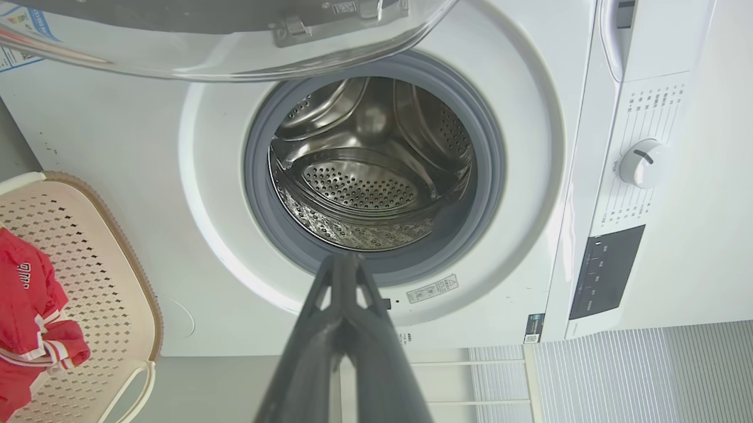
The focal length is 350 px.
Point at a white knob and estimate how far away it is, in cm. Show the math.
Location: (644, 163)
Edge pixels: (633, 184), (657, 140)
Size in the image = √((657 − 633)² + (184 − 140)²) = 50 px
Actual size ≈ 5.6 cm
Depth = focal length × actual size / size in the image = 350 × 5.6 / 50 = 39.2 cm
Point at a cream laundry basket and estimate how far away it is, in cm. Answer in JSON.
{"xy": [47, 206], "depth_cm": 43.5}
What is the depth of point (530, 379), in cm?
159.1
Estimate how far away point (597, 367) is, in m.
1.492
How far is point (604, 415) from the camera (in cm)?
146.3
